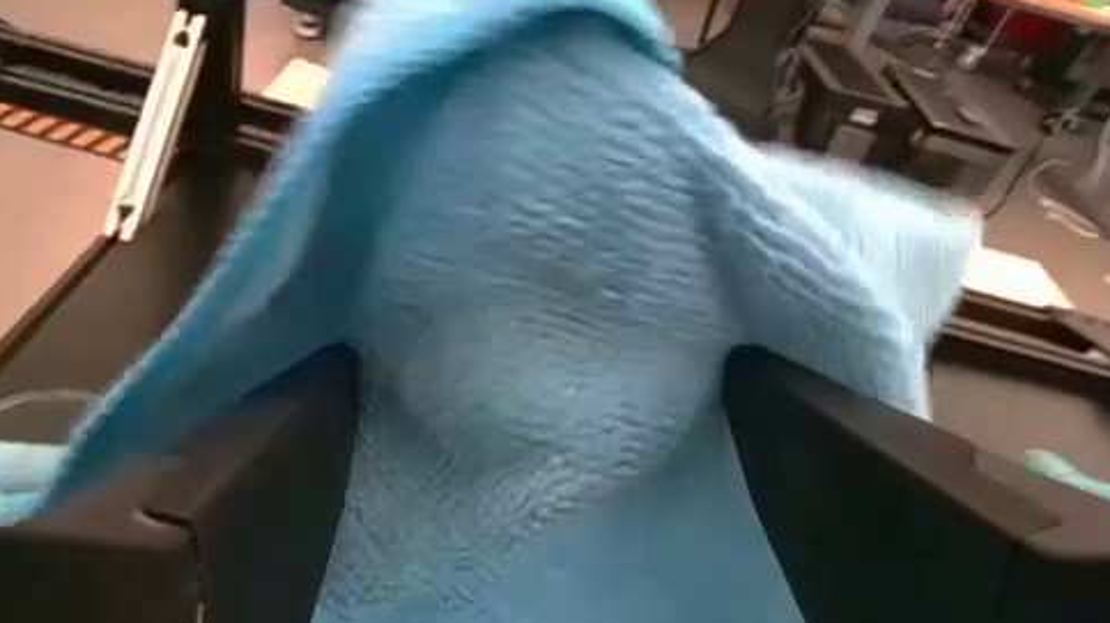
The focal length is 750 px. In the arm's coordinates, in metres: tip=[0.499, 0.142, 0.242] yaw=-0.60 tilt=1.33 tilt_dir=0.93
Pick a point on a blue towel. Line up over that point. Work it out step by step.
Blue towel: at (522, 228)
Going straight down, the gripper lands at: (551, 374)
Gap right in the picture ≈ -0.010 m
Gap up in the picture ≈ -0.005 m (measured in the arm's xy plane; from this camera angle, the point appears above the landing spot)
Picture right, in the arm's axes = (cos(yaw), sin(yaw)) = (cos(-0.60), sin(-0.60)) = (0.825, -0.565)
Picture up, in the arm's axes = (-sin(yaw), cos(yaw)) = (0.565, 0.825)
Move = gap right × picture right + gap up × picture up = -0.010 × (0.825, -0.565) + (-0.005) × (0.565, 0.825) = (-0.011, 0.002) m
Goal = tip + move = (0.499, 0.142) + (-0.011, 0.002) = (0.488, 0.144) m
Distance to move = √((-0.011)² + 0.002²) = 0.011 m
Lined up to begin with (within 0.02 m)? 0.011 < 0.02, so yes
